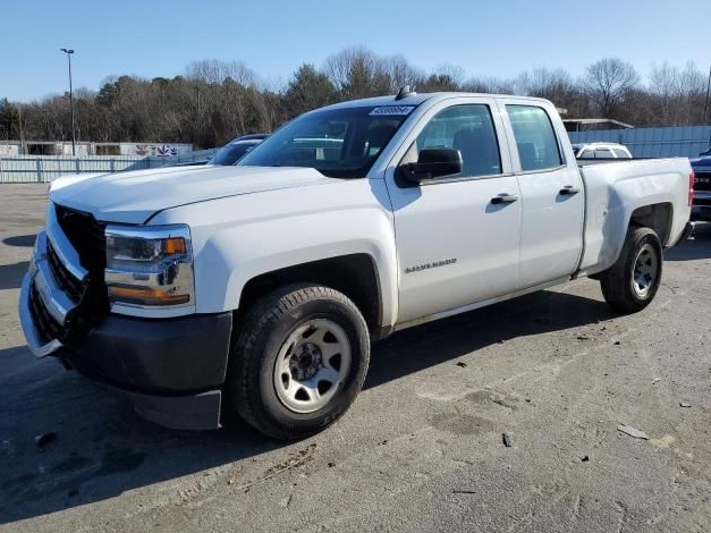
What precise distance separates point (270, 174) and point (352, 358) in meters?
1.20

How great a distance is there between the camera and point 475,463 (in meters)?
3.29

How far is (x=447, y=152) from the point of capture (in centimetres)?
373

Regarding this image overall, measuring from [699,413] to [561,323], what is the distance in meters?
1.99

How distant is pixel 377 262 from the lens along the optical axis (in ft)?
12.0

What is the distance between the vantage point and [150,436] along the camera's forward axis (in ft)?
11.8

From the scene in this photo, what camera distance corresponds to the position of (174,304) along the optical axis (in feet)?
9.64

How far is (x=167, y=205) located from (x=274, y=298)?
0.73m

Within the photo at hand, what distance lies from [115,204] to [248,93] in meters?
78.5

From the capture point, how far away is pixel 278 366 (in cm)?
331

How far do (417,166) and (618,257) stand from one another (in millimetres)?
2927

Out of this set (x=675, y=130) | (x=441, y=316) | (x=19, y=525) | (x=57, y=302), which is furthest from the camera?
(x=675, y=130)

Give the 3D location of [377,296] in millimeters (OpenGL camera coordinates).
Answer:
(132, -184, -3748)

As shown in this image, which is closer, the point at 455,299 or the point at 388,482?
the point at 388,482

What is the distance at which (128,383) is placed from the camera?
9.96 ft

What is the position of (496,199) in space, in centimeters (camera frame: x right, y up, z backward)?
(100, 48, -436)

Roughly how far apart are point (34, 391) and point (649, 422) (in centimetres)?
404

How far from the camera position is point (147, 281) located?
291cm

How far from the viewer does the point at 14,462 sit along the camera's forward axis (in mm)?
3283

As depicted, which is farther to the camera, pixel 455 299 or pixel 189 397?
pixel 455 299

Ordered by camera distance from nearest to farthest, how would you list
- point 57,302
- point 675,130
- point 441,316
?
point 57,302 < point 441,316 < point 675,130

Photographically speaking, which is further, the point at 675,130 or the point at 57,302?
the point at 675,130

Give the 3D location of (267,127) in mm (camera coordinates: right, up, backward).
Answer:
(-10548, 16565, -72857)
